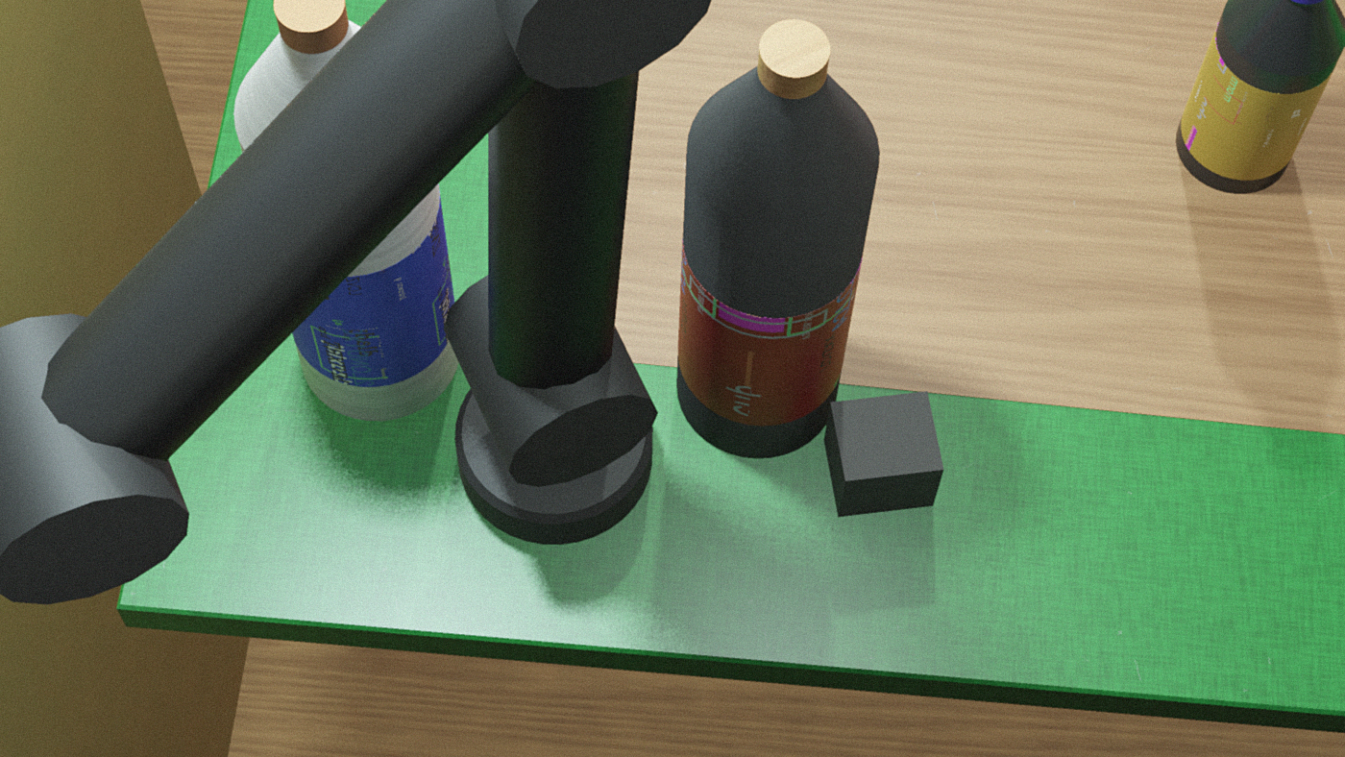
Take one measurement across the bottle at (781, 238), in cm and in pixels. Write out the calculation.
True size ≈ 8.4 cm
Edges: (683, 234), (863, 243)
Size in pixels = √((863 − 683)² + (243 − 234)²) = 180 px
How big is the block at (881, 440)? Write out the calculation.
True size ≈ 6.1 cm
Edges: (877, 397), (890, 510)
Size in pixels = √((890 − 877)² + (510 − 397)²) = 114 px
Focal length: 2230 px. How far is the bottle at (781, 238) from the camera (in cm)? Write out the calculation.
Distance = focal length × true size / size in pixels = 2230 × 8.4 / 180 = 104.1 cm
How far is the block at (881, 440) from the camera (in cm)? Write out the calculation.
Distance = focal length × true size / size in pixels = 2230 × 6.1 / 114 = 119.3 cm
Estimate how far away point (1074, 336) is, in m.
1.24
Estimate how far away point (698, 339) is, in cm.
111.6
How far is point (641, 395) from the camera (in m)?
1.08
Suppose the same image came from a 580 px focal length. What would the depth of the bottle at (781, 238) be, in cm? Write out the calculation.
Distance = focal length × true size / size in pixels = 580 × 8.4 / 180 = 27.1 cm
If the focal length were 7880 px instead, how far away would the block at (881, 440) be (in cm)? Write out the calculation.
Distance = focal length × true size / size in pixels = 7880 × 6.1 / 114 = 421.6 cm
